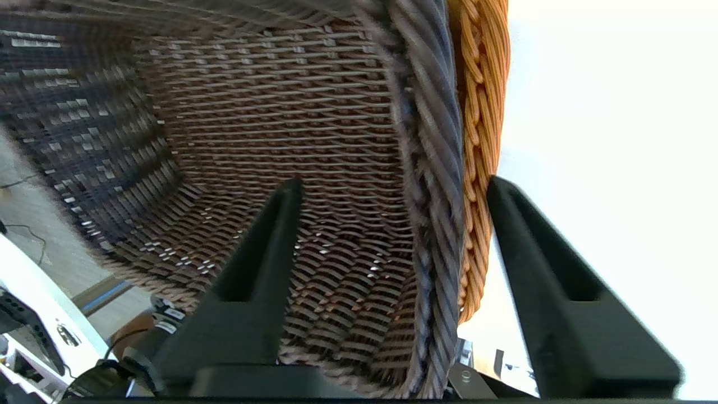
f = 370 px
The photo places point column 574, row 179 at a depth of 25 centimetres.
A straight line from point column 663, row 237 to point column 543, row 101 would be 13 centimetres long.
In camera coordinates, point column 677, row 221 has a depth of 24 centimetres.
